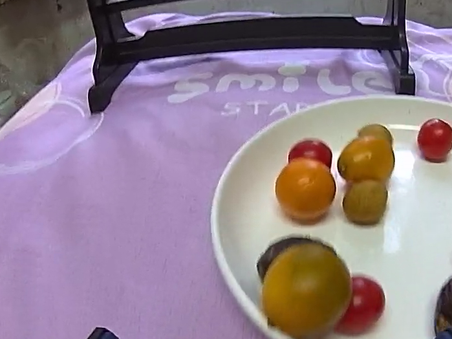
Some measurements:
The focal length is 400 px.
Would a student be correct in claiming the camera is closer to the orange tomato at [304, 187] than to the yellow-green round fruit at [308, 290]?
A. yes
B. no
B
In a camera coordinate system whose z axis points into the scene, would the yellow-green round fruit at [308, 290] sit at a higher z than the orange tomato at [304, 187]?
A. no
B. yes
A
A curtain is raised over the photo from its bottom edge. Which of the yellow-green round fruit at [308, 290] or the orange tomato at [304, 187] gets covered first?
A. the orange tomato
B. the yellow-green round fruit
B
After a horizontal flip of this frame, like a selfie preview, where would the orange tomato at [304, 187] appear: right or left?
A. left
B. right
A
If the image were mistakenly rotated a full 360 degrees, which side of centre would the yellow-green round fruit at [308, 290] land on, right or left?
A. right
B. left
A
